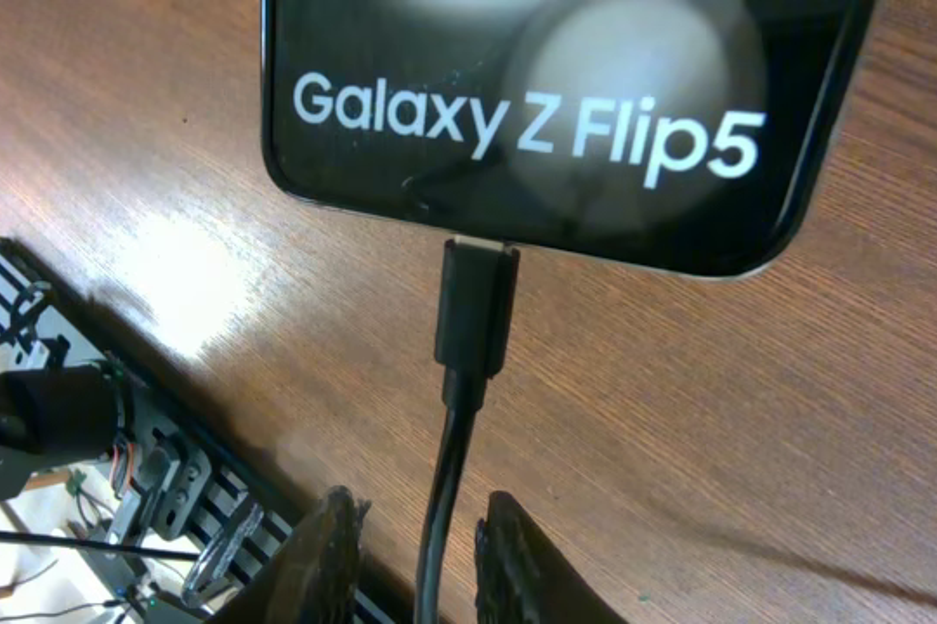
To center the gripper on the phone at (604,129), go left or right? right
